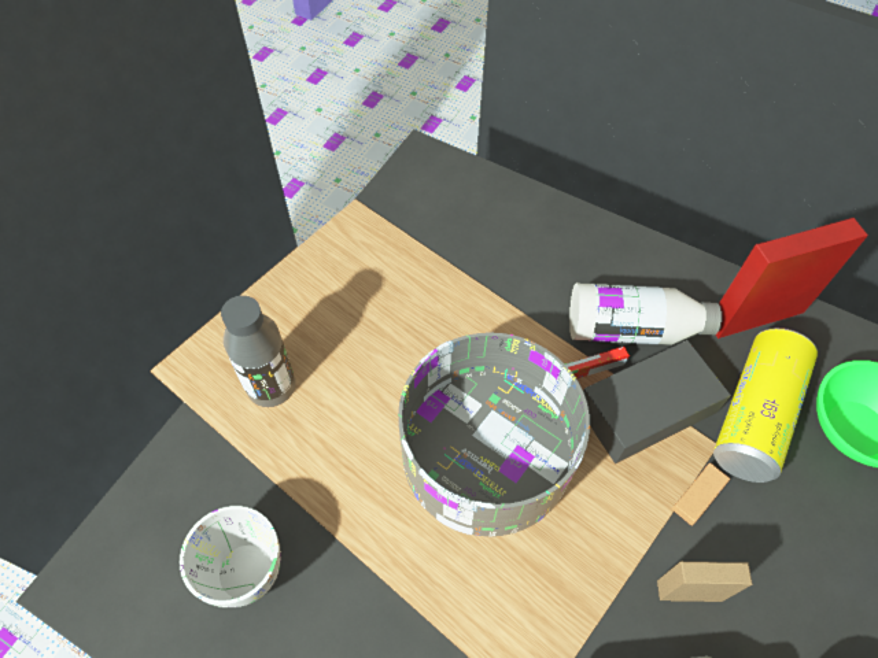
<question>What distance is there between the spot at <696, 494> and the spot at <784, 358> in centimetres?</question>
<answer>About 14 cm</answer>
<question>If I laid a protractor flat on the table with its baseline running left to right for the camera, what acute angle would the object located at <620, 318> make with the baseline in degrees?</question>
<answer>About 3 deg</answer>
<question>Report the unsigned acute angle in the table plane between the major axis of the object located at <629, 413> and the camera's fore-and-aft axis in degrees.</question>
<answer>About 62 deg</answer>
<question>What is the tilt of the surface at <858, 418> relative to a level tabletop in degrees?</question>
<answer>About 0 deg</answer>
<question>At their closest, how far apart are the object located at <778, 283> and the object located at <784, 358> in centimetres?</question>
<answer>About 2 cm</answer>
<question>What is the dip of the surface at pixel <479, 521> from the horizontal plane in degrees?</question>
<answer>About 89 deg</answer>
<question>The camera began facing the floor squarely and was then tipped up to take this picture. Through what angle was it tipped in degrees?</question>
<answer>About 31 deg</answer>
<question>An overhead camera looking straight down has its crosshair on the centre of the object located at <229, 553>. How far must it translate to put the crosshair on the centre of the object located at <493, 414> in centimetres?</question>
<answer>About 22 cm</answer>
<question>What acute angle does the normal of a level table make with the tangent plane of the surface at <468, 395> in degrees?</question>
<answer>About 90 deg</answer>
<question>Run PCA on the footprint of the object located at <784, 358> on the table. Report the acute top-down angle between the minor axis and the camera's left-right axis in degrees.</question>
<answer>About 28 deg</answer>
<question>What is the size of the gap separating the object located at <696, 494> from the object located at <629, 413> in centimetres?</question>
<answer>About 4 cm</answer>
